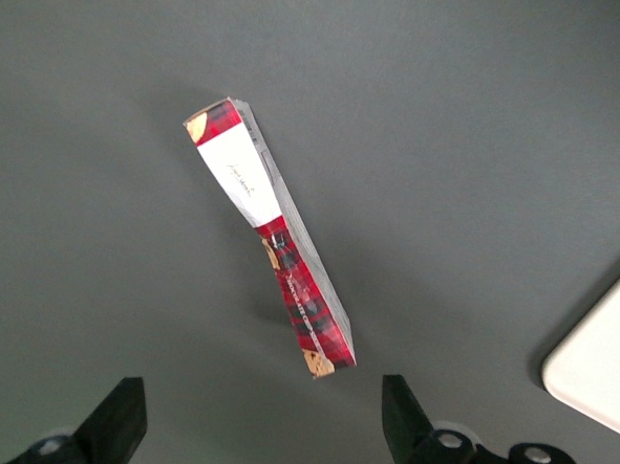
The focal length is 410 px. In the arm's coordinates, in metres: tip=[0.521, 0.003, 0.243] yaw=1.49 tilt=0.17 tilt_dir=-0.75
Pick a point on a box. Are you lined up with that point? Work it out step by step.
Box: pixel (272, 237)
Going straight down, the gripper lands at: (295, 255)
Gap right in the picture ≈ -0.017 m
Gap up in the picture ≈ 0.016 m
Picture right, in the arm's axes = (cos(yaw), sin(yaw)) = (cos(1.49), sin(1.49)) = (0.081, 0.997)
Picture up, in the arm's axes = (-sin(yaw), cos(yaw)) = (-0.997, 0.081)
Move = gap right × picture right + gap up × picture up = -0.017 × (0.081, 0.997) + 0.016 × (-0.997, 0.081) = (-0.017, -0.016) m
New position = tip + move = (0.521, 0.003) + (-0.017, -0.016) = (0.504, -0.013) m
Distance to move = √((-0.017)² + (-0.016)²) = 0.023 m
Lined up (within 0.02 m)? 0.023 ≥ 0.02, so no
